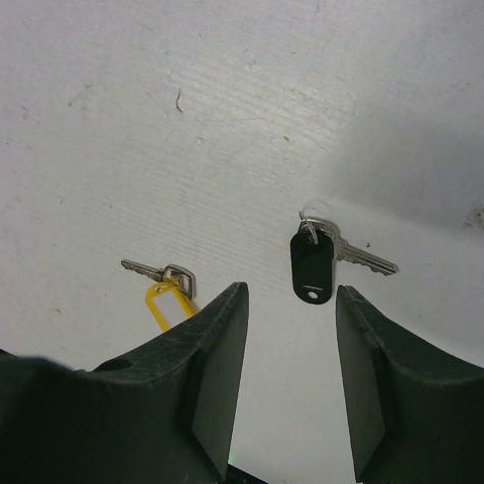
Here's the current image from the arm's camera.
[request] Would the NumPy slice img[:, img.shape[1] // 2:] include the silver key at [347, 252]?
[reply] yes
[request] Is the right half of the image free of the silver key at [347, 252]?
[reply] no
